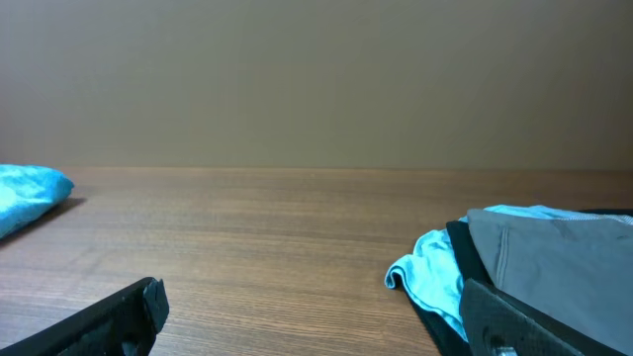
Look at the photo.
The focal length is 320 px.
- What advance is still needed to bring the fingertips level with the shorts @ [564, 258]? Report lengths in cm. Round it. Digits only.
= 19
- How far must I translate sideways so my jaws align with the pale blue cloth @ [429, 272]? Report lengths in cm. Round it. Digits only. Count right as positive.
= 12
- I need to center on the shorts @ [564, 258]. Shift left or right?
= right
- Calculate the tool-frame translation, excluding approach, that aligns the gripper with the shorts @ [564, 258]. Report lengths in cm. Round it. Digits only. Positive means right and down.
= 26, 14
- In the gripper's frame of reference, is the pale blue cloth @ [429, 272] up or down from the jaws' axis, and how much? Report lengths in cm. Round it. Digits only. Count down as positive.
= 16
